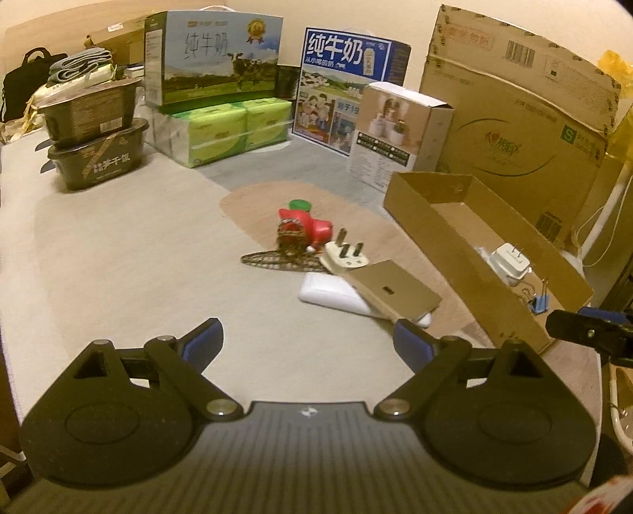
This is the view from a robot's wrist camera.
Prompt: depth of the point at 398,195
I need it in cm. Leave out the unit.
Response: 44

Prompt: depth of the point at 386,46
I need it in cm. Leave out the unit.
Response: 45

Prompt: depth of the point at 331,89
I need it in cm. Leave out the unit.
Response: 58

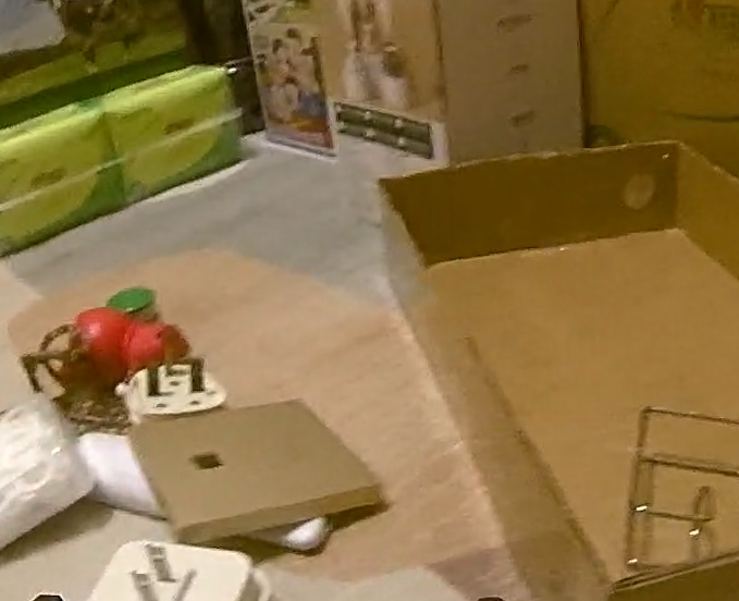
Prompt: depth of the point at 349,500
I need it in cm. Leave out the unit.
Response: 33

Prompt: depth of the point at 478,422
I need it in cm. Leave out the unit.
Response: 33

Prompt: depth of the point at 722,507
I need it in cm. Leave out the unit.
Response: 31

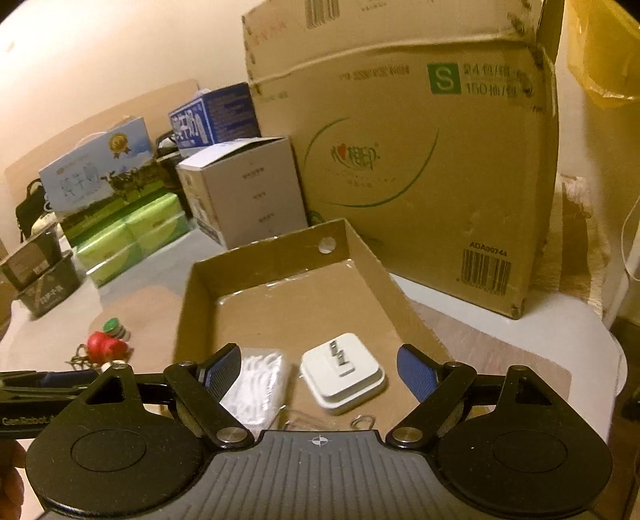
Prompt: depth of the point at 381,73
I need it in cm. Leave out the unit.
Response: 23

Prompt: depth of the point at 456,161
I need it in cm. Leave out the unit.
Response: 24

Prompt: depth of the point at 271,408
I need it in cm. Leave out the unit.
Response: 23

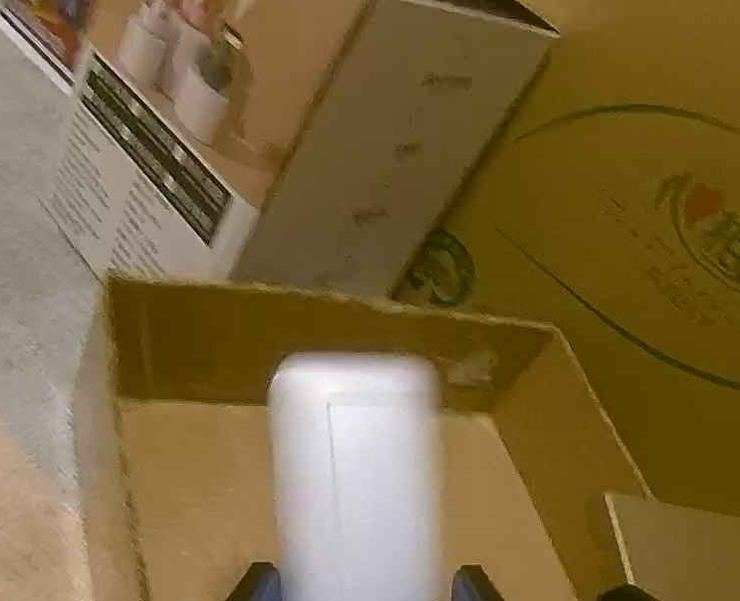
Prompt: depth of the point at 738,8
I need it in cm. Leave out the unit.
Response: 26

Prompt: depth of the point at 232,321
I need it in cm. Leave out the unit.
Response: 27

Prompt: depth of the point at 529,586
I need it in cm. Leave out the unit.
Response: 30

